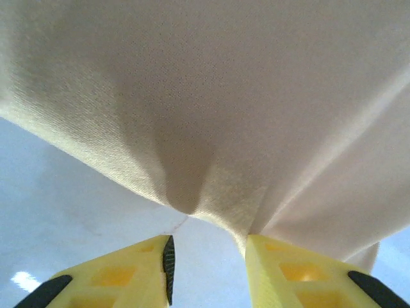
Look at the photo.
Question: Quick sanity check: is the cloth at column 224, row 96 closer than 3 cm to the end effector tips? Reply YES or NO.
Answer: NO

